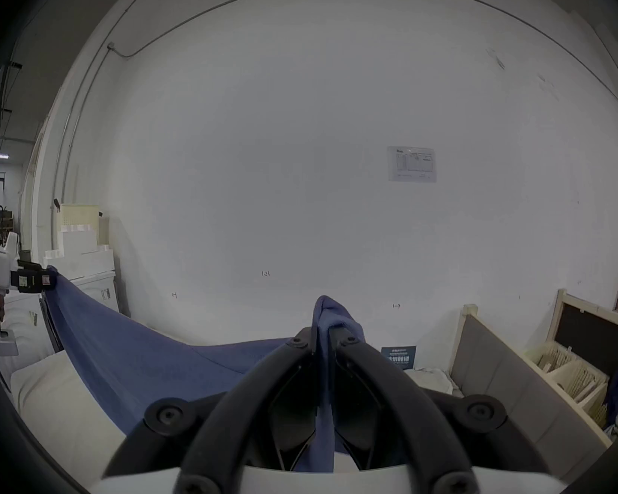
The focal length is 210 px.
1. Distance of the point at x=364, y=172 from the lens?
around 85.6 cm
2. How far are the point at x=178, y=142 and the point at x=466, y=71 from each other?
around 173.4 cm
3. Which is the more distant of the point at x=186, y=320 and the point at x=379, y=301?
the point at x=186, y=320
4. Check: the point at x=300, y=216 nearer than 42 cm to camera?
no
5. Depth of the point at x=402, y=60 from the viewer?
around 74.4 cm
